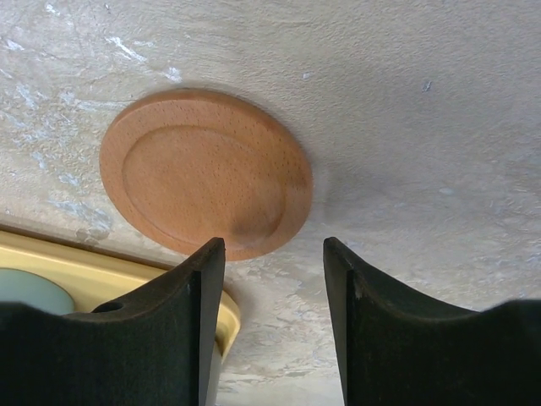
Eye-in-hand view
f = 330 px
the spot at pixel (149, 41) distance to camera: 10.6 centimeters.
est. distance the spot at pixel (455, 139) to the spot at pixel (149, 41): 11.1 centimeters.
shallower of the spot at pixel (455, 139) and the spot at pixel (461, 248): The spot at pixel (455, 139).
the spot at pixel (166, 353) vs the spot at pixel (215, 95) nearer: The spot at pixel (166, 353).
